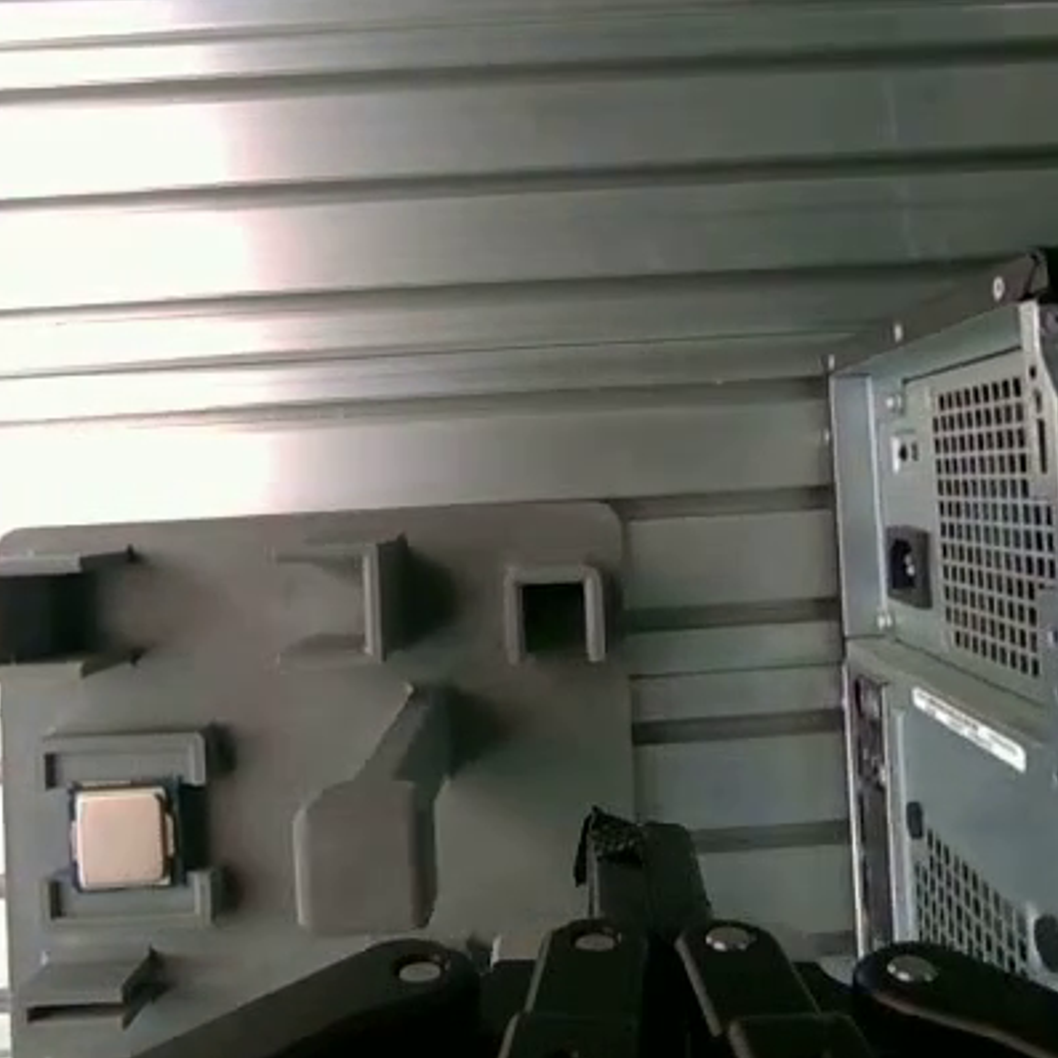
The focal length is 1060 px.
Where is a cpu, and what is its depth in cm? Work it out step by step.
Position in the image: (126, 832)
Endpoints: (118, 787), (126, 888)
Apparent size = √((126 − 118)² + (888 − 787)²) = 101 px
Physical size ≈ 3.4 cm
Depth = focal length × physical size ÷ apparent size = 1060 × 3.4 ÷ 101 = 35.7 cm
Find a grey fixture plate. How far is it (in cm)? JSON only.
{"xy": [529, 734], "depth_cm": 36.8}
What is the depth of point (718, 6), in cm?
38.3
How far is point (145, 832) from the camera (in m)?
0.350
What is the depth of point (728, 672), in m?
0.376
